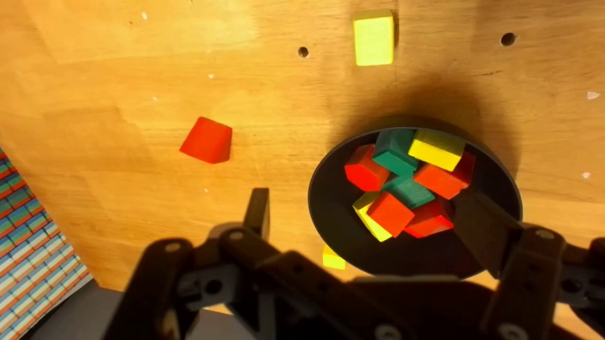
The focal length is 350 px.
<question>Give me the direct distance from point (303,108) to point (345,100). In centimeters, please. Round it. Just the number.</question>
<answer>4</answer>
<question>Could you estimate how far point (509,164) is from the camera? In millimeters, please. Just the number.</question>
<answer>306</answer>
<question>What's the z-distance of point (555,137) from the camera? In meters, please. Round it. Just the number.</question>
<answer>0.28</answer>
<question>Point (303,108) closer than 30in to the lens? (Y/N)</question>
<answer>Y</answer>
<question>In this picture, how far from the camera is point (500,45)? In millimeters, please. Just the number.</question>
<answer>257</answer>
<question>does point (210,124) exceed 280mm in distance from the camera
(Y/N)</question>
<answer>Y</answer>
